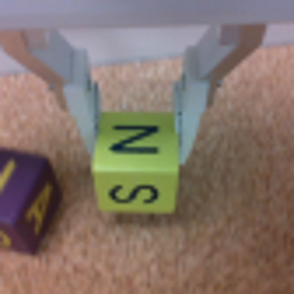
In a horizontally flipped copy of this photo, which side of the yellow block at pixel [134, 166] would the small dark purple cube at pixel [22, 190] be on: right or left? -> Right.
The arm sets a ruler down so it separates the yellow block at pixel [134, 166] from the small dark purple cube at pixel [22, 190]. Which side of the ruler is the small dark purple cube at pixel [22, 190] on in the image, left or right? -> Left.
